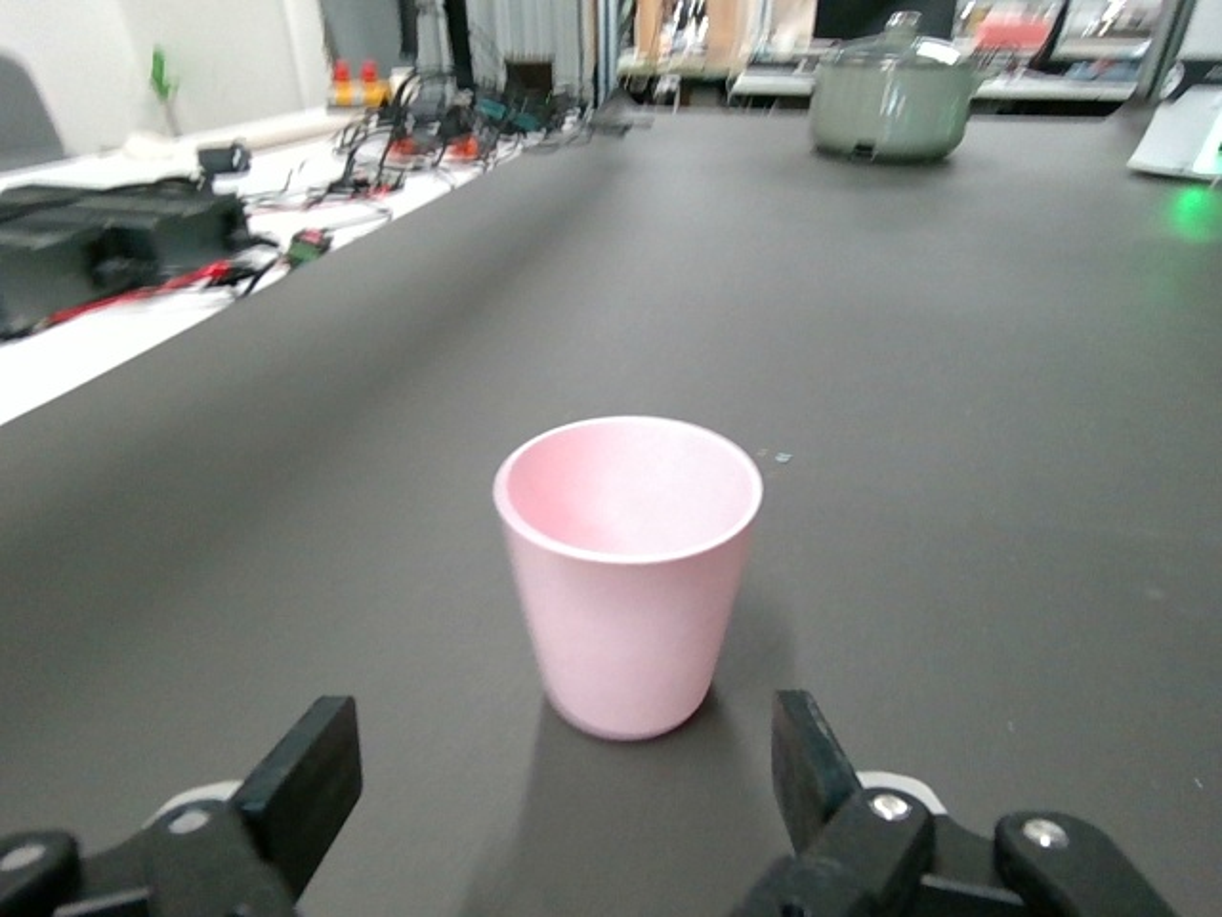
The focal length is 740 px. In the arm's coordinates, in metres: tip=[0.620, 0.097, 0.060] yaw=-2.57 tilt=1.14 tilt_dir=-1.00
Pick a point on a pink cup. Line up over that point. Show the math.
Pink cup: pixel (625, 511)
Where the gripper would land: (583, 891)
Offset right in the image ≈ 0.015 m
Offset up in the image ≈ 0.099 m
Image right, in the arm's axes = (cos(yaw), sin(yaw)) = (cos(-2.57), sin(-2.57)) = (-0.841, -0.541)
Image up, in the arm's axes = (-sin(yaw), cos(yaw)) = (0.541, -0.841)
Move = offset right × image right + offset up × image up = 0.015 × (-0.841, -0.541) + 0.099 × (0.541, -0.841) = (0.041, -0.091) m
Target = tip + move = (0.620, 0.097) + (0.041, -0.091) = (0.661, 0.006) m
Distance to move = √(0.041² + (-0.091)²) = 0.100 m
Already lined up (within 0.02 m)? 0.100 ≥ 0.02, so no
